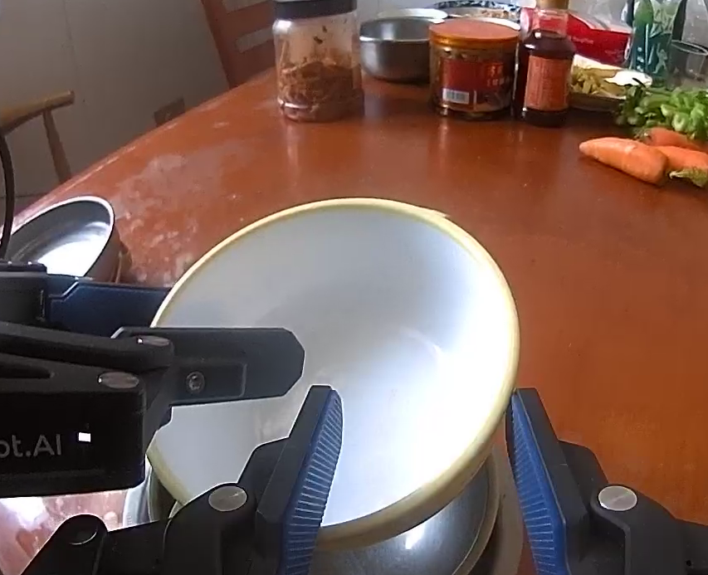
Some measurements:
The camera is separated from the surface at (471, 201) by 0.40 m.
In the comparison between the surface at (366, 232) and the surface at (174, 36), the closer to the camera is the surface at (366, 232).
In this image, the depth of the surface at (421, 503) is roughly 0.11 m.
The surface at (421, 503) and the surface at (366, 232) are 0.10 m apart.
Seen from the camera, the surface at (424, 231) lies at a depth of 0.16 m.
Seen from the camera, the surface at (77, 55) lies at a depth of 1.02 m.
The distance from the camera to the surface at (588, 563) is 0.07 m.
